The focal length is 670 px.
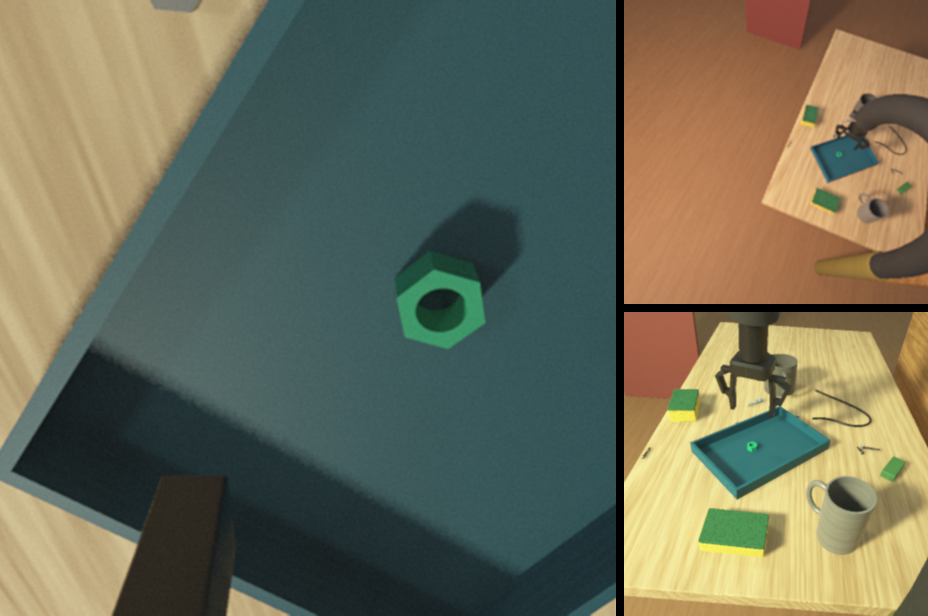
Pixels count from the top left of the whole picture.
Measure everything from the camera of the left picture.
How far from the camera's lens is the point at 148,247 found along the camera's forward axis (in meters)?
0.140

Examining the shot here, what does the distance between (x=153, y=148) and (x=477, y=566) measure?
16.4 centimetres

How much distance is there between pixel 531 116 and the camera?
0.143m

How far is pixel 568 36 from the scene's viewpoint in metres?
0.135

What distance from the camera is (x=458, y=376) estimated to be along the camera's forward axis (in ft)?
0.589

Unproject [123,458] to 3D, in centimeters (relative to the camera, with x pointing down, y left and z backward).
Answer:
(4.5, 5.5, -20.1)

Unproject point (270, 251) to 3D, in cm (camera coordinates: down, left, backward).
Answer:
(-1.4, 0.9, -16.4)

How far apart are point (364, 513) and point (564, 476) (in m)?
0.061

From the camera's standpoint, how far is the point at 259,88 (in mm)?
144

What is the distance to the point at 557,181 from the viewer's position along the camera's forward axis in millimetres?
151

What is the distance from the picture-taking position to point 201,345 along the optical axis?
0.179 m

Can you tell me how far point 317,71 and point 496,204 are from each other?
51 mm

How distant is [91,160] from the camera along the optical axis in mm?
158

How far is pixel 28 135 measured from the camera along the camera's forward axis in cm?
15.5

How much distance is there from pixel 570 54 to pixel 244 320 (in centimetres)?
9.7

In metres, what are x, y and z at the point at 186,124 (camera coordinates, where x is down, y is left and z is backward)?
(-0.041, 0.027, -0.152)

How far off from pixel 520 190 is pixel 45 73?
109 millimetres

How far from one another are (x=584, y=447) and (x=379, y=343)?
6.9 centimetres
